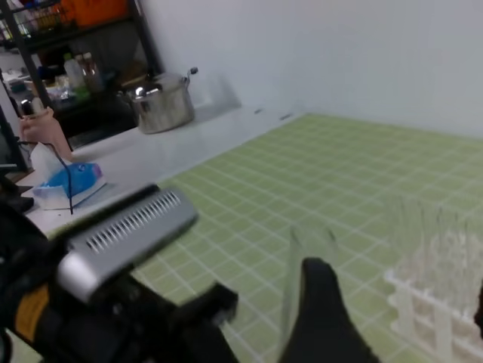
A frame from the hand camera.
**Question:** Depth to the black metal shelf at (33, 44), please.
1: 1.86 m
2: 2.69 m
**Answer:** 1

